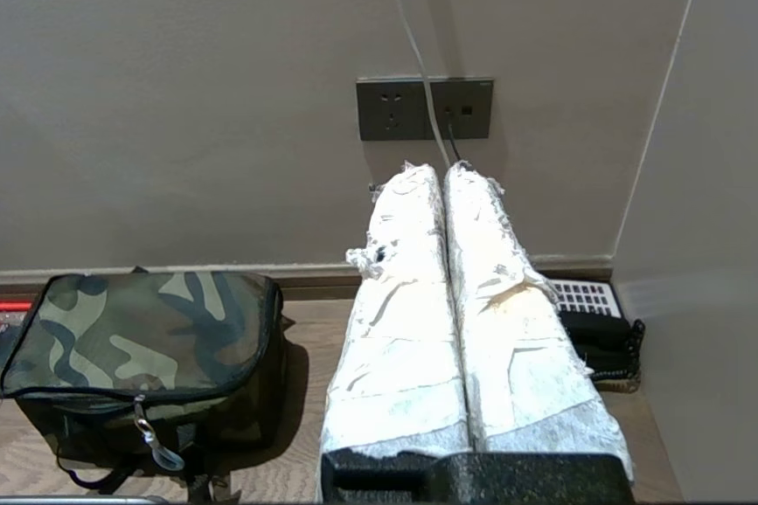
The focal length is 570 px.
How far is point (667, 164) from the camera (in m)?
0.729
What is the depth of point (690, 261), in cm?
67.8
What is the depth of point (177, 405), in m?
0.666
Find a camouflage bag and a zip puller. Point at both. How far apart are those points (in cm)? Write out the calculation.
Camouflage bag: pixel (142, 375), depth ≈ 67.9 cm
Zip puller: pixel (165, 458), depth ≈ 70.9 cm
Difference across the image ≈ 11.4 cm
Depth difference = 70.9 − 67.9 = 3.0 cm
Distance = √(difference across the image² + depth difference²) = √(11.4² + 3.0²) = 11.8 cm
